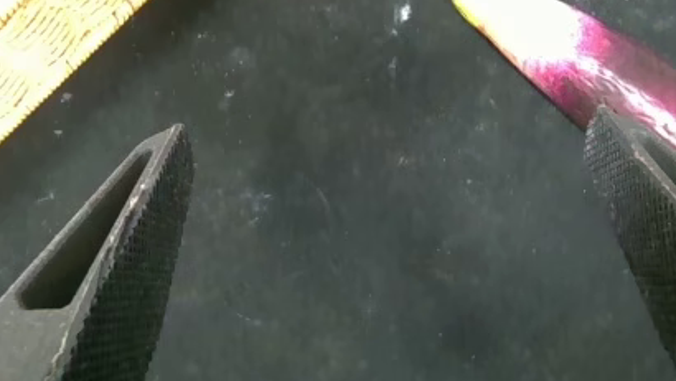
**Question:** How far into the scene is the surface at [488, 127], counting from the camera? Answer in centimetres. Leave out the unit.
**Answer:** 25.5

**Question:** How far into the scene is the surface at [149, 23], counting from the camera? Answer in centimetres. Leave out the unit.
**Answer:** 25.9

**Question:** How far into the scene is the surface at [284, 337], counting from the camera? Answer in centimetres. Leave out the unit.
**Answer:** 24.6

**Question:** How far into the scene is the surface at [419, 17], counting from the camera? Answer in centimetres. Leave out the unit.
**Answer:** 26.0

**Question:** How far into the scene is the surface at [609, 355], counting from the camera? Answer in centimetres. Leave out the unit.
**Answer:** 24.6

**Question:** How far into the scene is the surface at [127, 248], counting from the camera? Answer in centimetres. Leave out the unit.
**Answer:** 8.1

